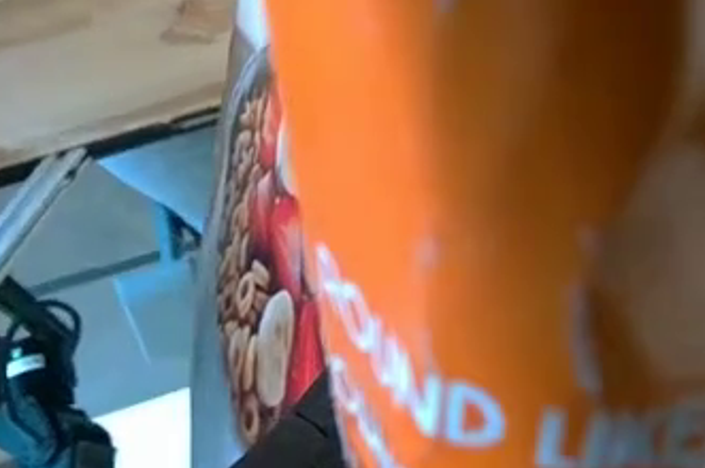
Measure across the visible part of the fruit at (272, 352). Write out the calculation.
Physical size ≈ 2.1 cm
Opposite edges: (264, 402), (282, 293)
Size in the image = √((282 − 264)² + (402 − 293)²) = 110 px
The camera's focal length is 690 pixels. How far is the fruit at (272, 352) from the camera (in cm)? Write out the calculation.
Depth = focal length × physical size ÷ size in the image = 690 × 2.1 ÷ 110 = 13.2 cm
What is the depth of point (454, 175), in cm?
5.0
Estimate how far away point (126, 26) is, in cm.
38.8
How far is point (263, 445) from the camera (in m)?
0.07
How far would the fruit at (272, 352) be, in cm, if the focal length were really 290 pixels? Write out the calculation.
Depth = focal length × physical size ÷ size in the image = 290 × 2.1 ÷ 110 = 5.5 cm
